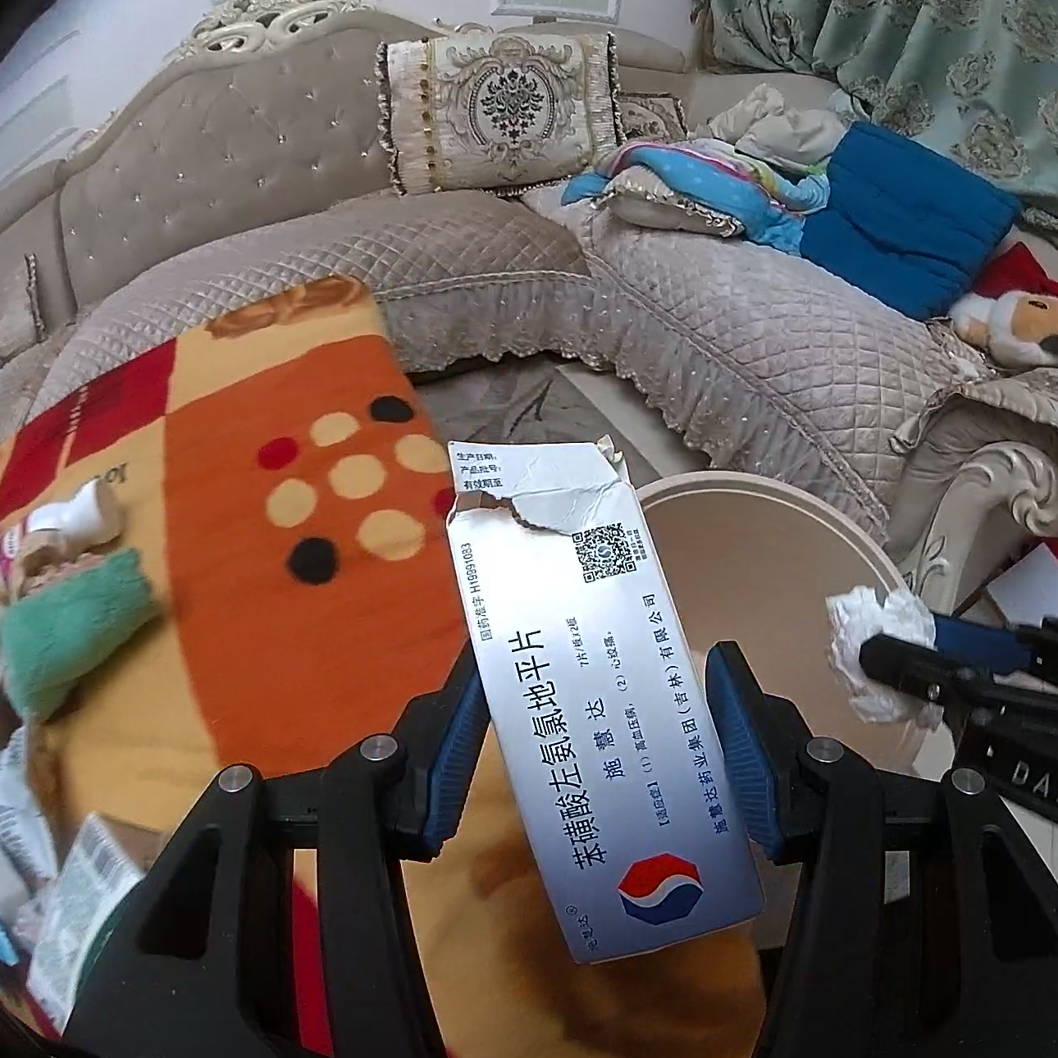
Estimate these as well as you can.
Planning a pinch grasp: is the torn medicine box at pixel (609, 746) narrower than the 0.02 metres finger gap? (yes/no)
no
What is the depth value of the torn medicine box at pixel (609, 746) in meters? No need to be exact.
approx. 0.09 metres
